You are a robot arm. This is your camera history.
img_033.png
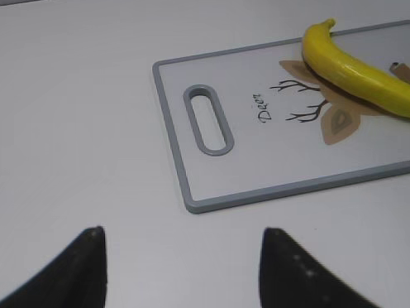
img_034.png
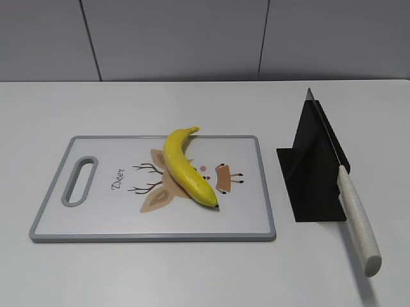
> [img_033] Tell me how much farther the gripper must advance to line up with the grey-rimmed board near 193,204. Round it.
Around 9 inches to go.
